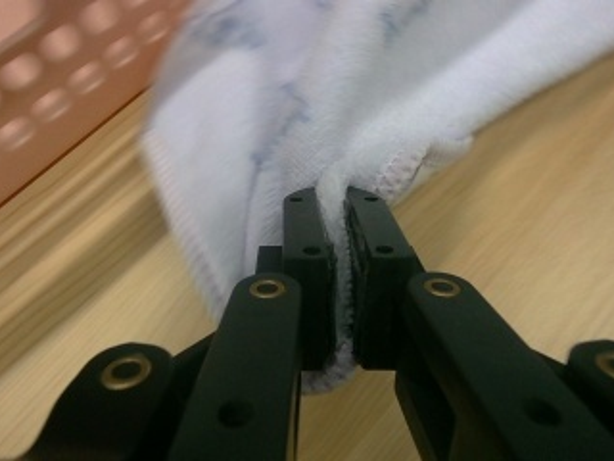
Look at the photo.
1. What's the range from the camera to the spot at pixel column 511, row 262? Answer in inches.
Approx. 5.2 in.
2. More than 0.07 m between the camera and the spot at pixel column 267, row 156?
Yes.
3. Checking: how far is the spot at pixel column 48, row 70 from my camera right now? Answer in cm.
Approx. 13.3 cm.
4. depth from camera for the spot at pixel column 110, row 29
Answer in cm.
Approx. 14.1 cm.
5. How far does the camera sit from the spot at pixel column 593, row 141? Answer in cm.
Approx. 14.8 cm.
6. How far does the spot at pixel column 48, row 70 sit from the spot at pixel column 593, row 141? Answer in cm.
Approx. 18.8 cm.
